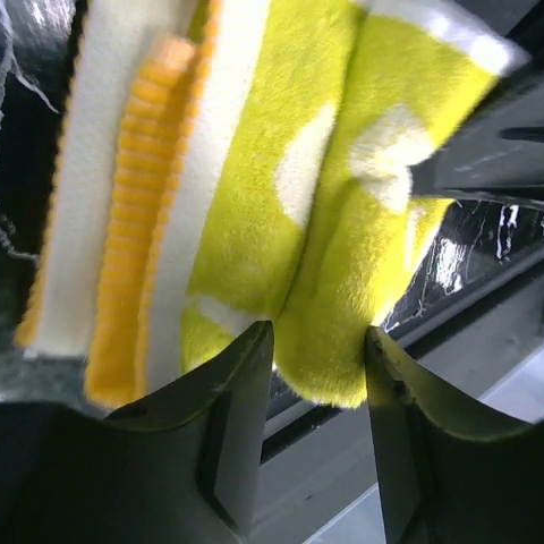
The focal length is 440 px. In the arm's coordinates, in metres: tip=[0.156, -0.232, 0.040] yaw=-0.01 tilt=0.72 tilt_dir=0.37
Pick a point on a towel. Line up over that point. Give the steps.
Towel: at (271, 129)
Going straight down, the gripper lands at: (316, 333)
Gap right in the image ~ -0.002 m
Gap up in the image ~ 0.064 m
Image right, in the arm's axes = (cos(yaw), sin(yaw)) = (cos(-0.01), sin(-0.01)) = (1.000, -0.010)
Image up, in the arm's axes = (-sin(yaw), cos(yaw)) = (0.010, 1.000)
Move = gap right * image right + gap up * image up = -0.002 * (1.000, -0.010) + 0.064 * (0.010, 1.000) = (-0.001, 0.064) m
New position = tip + move = (0.156, -0.232) + (-0.001, 0.064) = (0.155, -0.168) m
Length of the move = sqrt((-0.001)**2 + 0.064**2) = 0.064 m
Lined up to begin with (within 0.02 m)? 0.064 >= 0.02, so no
